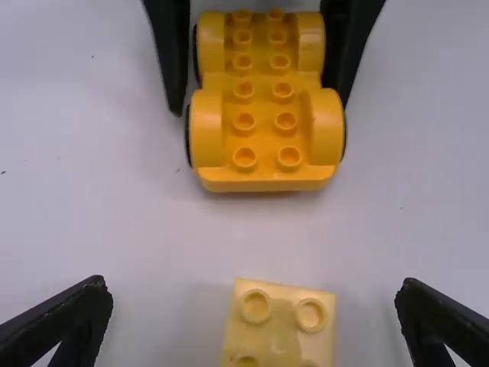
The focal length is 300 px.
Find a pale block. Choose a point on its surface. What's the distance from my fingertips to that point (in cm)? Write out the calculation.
Where the fingertips would meet: pixel (252, 294), depth: about 9.5 cm
Pale block: pixel (279, 325), depth: about 8.8 cm
Ahead = object depth - fingertip depth = 8.8 - 9.5 = -0.7 cm
Right of the fingertips: about 0.8 cm
Down from the fingertips: about 0.7 cm
Distance = sqrt(ahead^2 + right^2 + down^2) = sqrt((-0.7)^2 + 0.8^2 + 0.7^2) = 1.3 cm
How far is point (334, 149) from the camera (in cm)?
11.0
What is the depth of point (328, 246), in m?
0.12
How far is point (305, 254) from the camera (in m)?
0.12
